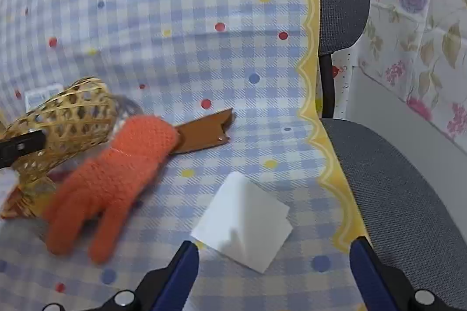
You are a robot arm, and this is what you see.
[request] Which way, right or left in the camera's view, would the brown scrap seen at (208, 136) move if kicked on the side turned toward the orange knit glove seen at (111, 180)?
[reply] right
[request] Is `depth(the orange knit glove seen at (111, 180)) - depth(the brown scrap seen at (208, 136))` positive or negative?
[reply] negative
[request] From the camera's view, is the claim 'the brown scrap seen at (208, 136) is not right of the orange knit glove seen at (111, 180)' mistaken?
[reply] yes
